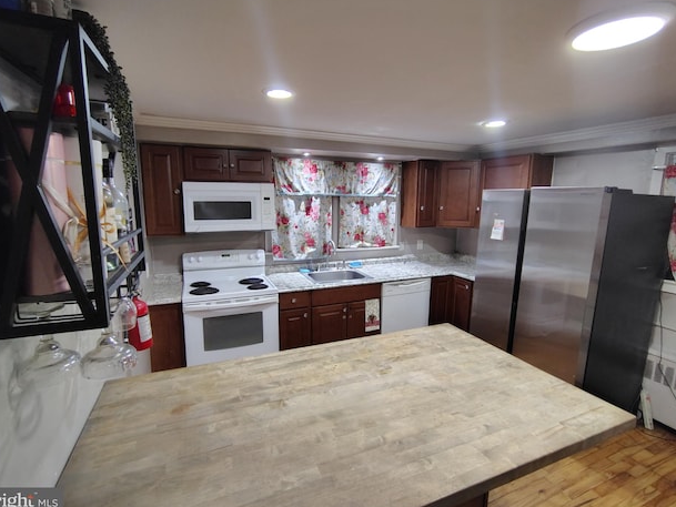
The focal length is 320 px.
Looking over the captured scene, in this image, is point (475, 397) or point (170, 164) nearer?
point (475, 397)

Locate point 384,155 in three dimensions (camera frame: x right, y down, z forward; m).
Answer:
(0.48, -1.02, 3.33)

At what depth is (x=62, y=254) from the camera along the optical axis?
0.60m

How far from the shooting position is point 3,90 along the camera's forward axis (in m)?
0.60

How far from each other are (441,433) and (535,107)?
6.49ft

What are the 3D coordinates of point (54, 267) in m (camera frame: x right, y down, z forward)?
(-0.56, 0.03, 0.61)

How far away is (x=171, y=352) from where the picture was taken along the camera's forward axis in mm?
2504

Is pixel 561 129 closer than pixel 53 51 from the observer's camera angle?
No

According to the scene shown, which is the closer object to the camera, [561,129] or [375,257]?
[561,129]

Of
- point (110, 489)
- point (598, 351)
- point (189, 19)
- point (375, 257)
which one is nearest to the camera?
point (110, 489)

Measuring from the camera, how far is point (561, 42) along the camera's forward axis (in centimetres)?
115

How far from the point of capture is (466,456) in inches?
34.9

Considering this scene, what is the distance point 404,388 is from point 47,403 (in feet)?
3.42

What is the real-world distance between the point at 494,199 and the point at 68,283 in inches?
117

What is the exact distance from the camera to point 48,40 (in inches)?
23.0

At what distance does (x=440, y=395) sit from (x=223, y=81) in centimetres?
171

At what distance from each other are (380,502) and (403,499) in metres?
0.06

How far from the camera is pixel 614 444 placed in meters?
2.23

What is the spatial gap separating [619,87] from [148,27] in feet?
7.00

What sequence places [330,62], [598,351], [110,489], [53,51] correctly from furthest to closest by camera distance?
1. [598,351]
2. [330,62]
3. [110,489]
4. [53,51]

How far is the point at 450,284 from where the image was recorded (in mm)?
3524

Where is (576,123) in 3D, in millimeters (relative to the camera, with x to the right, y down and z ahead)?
(1771, -967, 2389)

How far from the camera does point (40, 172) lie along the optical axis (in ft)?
1.86
